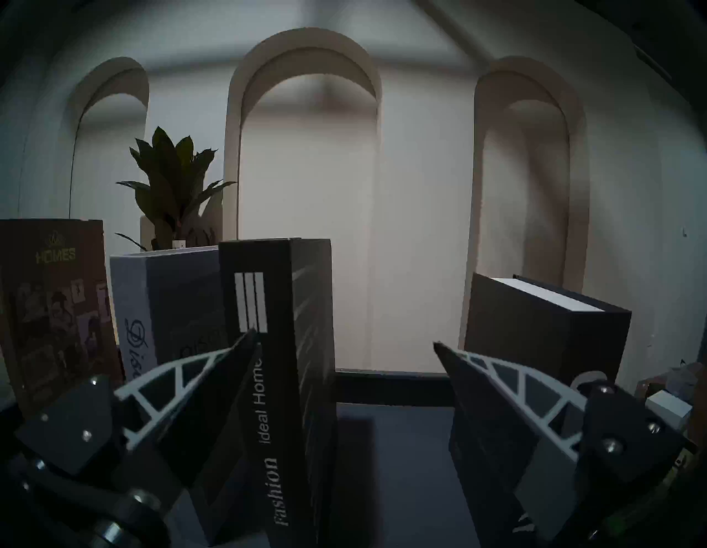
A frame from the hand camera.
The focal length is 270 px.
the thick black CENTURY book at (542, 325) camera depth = 6 in
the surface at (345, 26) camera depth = 49 in
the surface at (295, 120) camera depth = 58 in
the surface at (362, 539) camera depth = 8 in
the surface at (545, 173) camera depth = 61 in
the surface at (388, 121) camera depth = 52 in
